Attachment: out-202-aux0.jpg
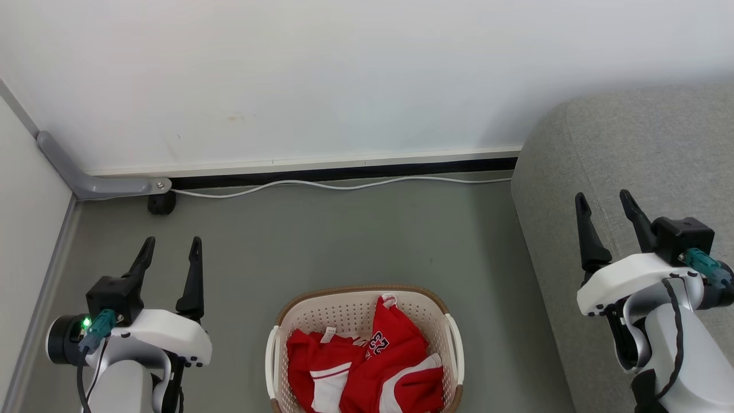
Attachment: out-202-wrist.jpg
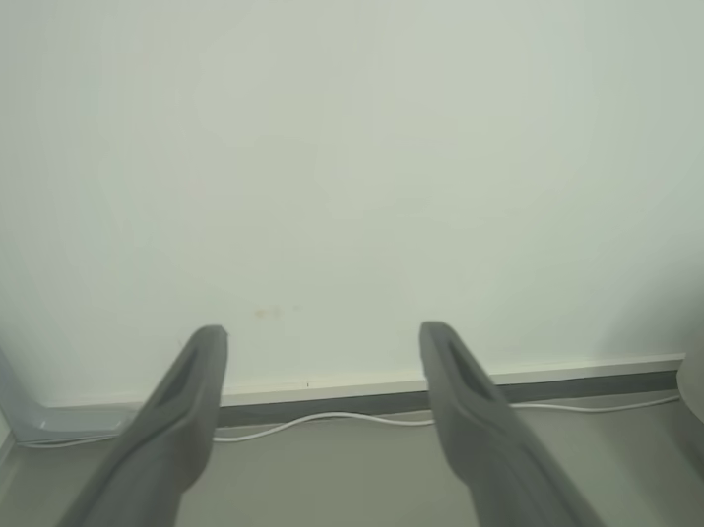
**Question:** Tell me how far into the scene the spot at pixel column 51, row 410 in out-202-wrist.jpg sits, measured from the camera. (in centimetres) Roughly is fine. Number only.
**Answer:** 67

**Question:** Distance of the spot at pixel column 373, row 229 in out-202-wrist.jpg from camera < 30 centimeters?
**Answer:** no

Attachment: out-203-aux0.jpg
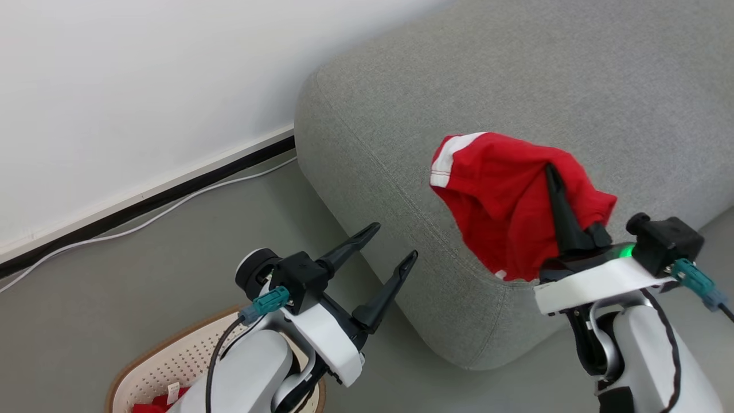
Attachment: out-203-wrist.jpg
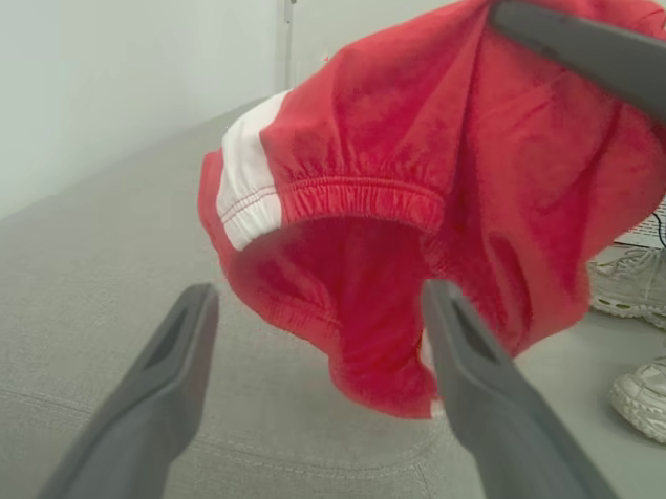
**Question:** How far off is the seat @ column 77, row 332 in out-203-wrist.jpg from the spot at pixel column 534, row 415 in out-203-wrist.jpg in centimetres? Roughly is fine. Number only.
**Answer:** 39

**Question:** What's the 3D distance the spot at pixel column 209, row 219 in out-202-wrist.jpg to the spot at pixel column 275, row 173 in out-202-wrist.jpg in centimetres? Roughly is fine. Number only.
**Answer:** 10

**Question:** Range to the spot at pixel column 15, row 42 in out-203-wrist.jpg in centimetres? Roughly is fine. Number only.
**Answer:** 70

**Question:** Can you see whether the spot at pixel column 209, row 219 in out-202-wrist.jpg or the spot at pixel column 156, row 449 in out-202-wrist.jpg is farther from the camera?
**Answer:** spot at pixel column 209, row 219 in out-202-wrist.jpg

